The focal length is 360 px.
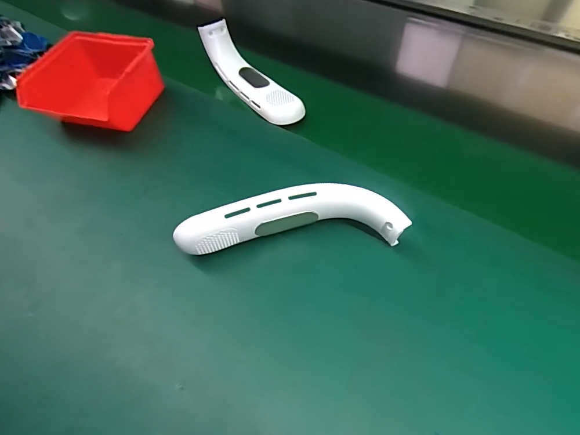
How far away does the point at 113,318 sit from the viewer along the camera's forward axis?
298 millimetres

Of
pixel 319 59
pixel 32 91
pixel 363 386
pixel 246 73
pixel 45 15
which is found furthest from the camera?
pixel 319 59

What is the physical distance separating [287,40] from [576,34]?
1.796m

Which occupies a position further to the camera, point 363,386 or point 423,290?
point 423,290

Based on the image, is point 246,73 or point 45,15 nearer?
point 246,73

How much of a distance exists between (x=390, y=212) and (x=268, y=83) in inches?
10.49

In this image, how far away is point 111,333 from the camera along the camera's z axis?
29.2 cm

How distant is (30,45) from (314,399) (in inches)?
25.56

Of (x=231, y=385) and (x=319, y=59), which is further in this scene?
(x=319, y=59)

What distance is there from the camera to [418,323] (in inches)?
11.38

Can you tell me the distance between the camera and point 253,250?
0.337 meters

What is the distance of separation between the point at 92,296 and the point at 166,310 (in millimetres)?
68

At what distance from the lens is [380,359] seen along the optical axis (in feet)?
0.902

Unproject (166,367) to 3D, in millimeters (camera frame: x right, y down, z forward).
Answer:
(-94, 115, 274)

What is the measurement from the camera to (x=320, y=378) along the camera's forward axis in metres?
0.266

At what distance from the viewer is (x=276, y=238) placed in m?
0.342

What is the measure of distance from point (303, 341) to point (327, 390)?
0.039m

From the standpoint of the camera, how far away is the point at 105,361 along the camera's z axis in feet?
0.924

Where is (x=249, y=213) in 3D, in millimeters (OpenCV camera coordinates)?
(-35, -3, 307)

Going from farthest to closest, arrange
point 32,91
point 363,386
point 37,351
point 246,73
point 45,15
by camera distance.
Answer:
point 45,15 → point 246,73 → point 32,91 → point 37,351 → point 363,386

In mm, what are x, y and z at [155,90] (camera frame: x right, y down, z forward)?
(-173, -164, 459)

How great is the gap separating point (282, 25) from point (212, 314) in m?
2.105

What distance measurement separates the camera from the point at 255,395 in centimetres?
26.0
